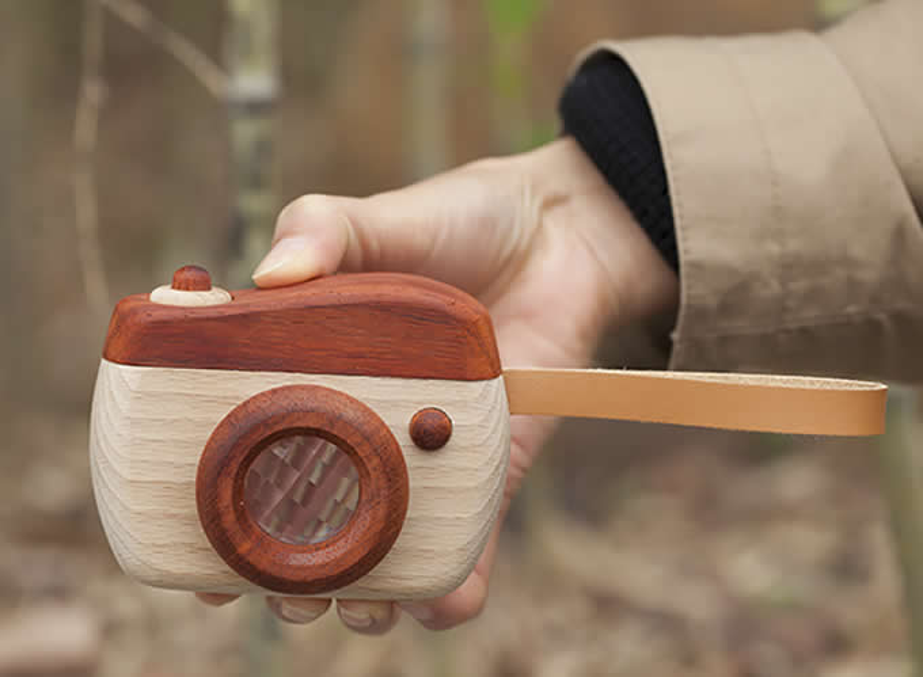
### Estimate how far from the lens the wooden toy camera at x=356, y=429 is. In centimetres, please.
31.9 centimetres or so.

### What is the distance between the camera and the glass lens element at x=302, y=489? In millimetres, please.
Estimated at 337 millimetres.

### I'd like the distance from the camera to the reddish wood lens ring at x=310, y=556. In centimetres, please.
It's about 32.3 centimetres away.

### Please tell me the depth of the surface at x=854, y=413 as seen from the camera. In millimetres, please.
Looks like 323 millimetres.

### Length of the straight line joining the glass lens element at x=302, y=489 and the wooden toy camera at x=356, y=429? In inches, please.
About 1.1 inches, straight-line.

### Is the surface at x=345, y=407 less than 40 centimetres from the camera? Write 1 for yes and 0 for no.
1

